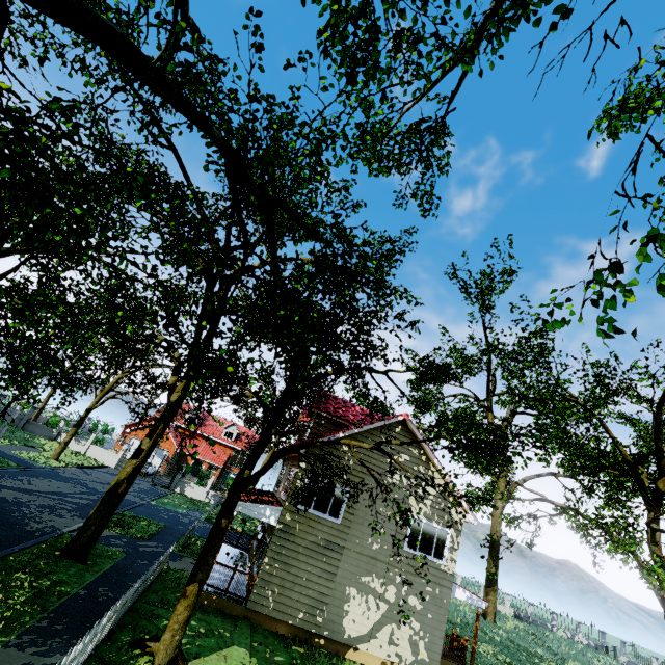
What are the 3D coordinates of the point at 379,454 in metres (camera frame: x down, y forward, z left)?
(5.71, 15.55, -2.21)

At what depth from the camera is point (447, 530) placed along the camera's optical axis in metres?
15.0

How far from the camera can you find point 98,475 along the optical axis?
2758 cm

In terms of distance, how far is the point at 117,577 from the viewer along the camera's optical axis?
12.0 meters

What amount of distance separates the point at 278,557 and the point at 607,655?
48722mm

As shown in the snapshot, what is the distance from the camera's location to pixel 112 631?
8992mm

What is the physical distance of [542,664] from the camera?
2314 cm

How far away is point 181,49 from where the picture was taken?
6.64 m

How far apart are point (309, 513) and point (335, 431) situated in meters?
3.52

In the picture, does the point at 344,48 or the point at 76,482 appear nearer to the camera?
the point at 344,48

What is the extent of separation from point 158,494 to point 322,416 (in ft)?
75.4

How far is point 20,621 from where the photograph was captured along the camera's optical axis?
8.06 m

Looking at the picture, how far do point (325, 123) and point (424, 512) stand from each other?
15.9 metres

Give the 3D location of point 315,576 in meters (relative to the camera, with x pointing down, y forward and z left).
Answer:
(9.75, 13.30, 0.69)

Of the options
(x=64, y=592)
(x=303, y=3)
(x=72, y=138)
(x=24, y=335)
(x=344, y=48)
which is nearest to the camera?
(x=72, y=138)

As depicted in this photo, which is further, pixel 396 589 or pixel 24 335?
pixel 396 589

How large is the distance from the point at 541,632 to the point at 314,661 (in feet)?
128

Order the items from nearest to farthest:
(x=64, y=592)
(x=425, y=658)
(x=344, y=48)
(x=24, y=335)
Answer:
(x=344, y=48), (x=64, y=592), (x=24, y=335), (x=425, y=658)

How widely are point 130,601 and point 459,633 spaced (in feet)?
74.6

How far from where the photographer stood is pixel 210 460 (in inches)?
1805

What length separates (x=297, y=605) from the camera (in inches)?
505

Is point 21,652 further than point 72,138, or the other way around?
point 21,652

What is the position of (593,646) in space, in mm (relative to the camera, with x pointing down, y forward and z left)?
(35479, 37531, -29497)
